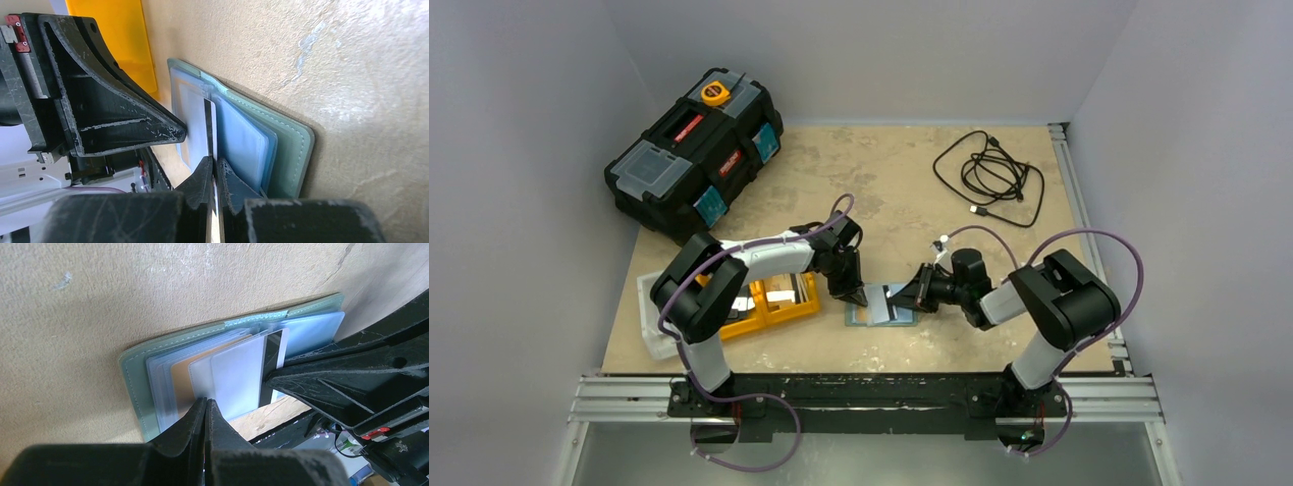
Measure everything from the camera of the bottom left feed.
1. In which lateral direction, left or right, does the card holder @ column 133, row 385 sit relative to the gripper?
That's left.
